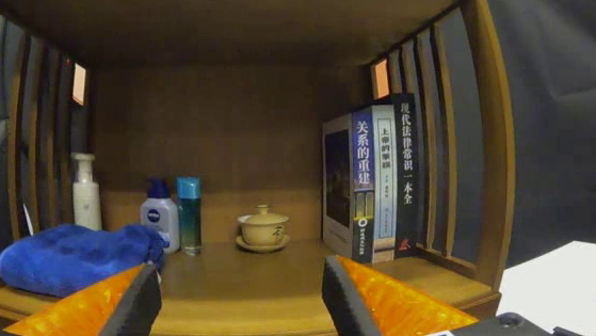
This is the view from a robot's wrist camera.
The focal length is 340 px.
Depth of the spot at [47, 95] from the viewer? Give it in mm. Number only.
442
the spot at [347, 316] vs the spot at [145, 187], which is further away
spot at [145, 187]
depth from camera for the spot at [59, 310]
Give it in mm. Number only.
85
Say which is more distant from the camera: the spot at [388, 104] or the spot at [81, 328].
spot at [388, 104]
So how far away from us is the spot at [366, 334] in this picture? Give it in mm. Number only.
91
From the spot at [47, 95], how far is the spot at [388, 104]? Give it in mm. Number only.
545
